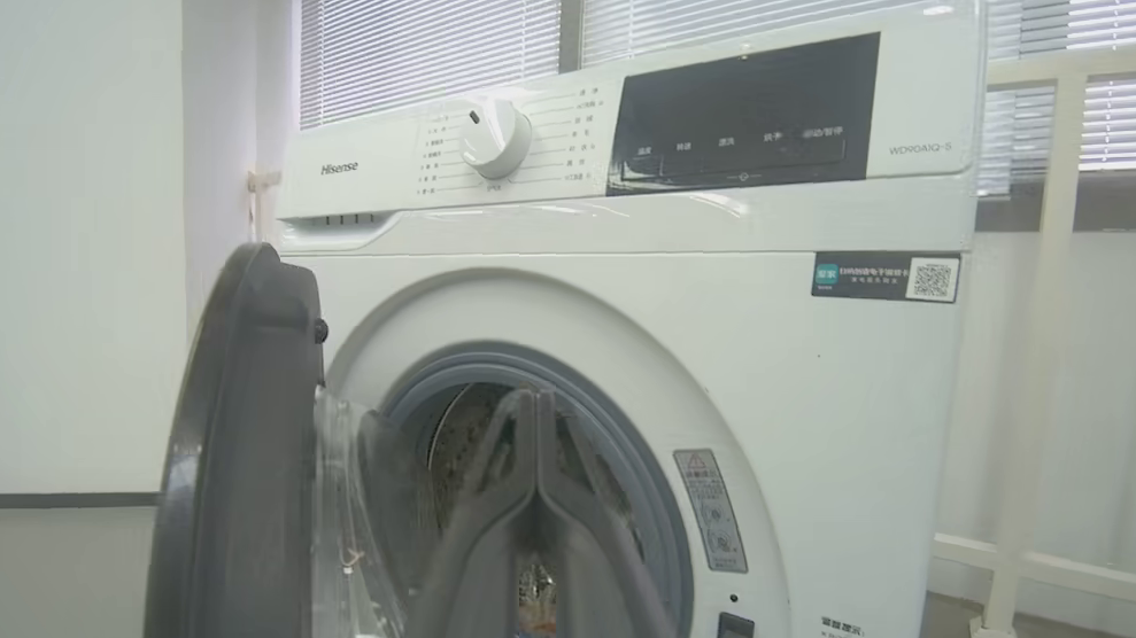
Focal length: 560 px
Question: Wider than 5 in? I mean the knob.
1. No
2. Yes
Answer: 1

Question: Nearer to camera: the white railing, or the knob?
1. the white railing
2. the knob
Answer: 2

